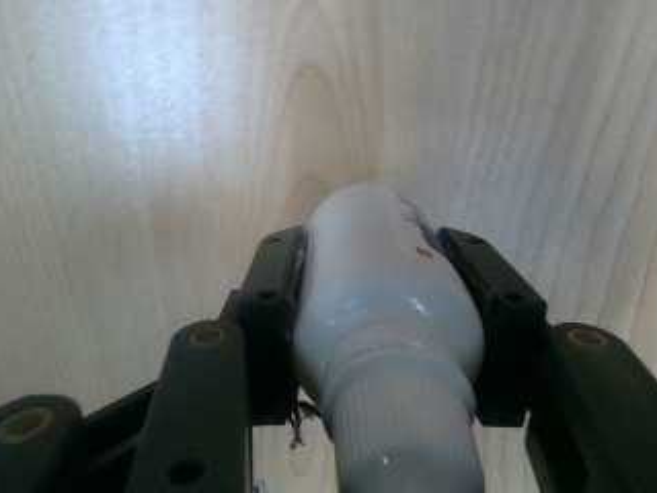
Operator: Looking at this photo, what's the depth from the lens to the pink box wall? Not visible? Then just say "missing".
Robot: missing
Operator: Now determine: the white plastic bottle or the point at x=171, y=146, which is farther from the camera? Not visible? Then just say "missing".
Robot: When the white plastic bottle and the point at x=171, y=146 are compared by camera distance, the farther is the point at x=171, y=146.
